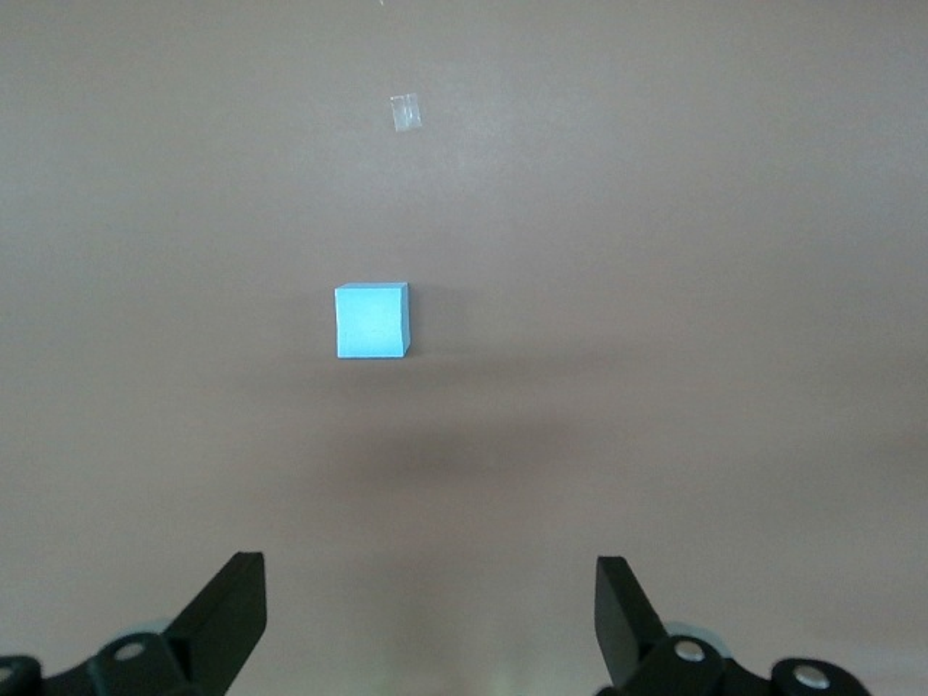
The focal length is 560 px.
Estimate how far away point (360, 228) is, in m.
0.52
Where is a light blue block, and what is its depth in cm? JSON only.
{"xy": [371, 311], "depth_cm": 48.3}
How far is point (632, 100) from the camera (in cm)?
49.9
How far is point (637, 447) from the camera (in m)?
0.58
